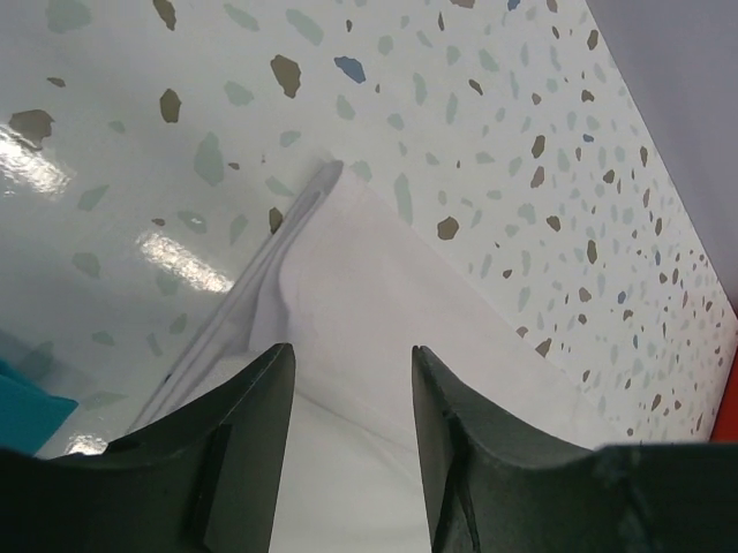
- Please indicate whether the robot's gripper is to the left or right of the cloth near (31, 414) in the image.
= right
- Moving the white fabric near (354, 290) toward the cloth near (31, 414): up or down, as seen in the picture?
= down
- Is 18cm forward too far, in the sense that the gripper's fingertips would go past the white fabric near (354, 290)? (yes/no)
= Yes
- For the cloth near (31, 414) to reach the white fabric near (354, 290), which depth direction relative to the camera is needed: farther or closer?
= farther
- Pretend the robot grabs the white fabric near (354, 290) and brings it to the cloth near (31, 414). Does the gripper carry it left or right in the frame?
= left
